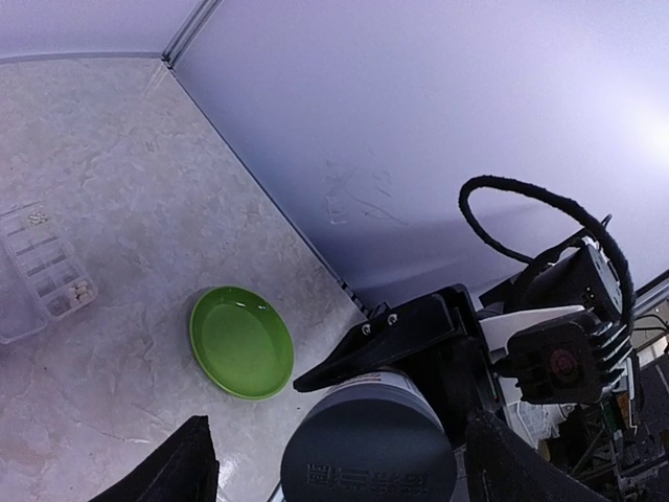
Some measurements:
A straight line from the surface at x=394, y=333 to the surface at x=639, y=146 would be 62.7 cm long.
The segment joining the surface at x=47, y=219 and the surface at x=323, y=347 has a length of 42.8 cm.
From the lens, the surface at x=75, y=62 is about 46.0 cm away.
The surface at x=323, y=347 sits 56.1 cm from the camera.
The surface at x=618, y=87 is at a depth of 45.3 cm.
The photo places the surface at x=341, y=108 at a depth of 65.1 cm.
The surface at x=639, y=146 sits 47.3 cm from the camera.
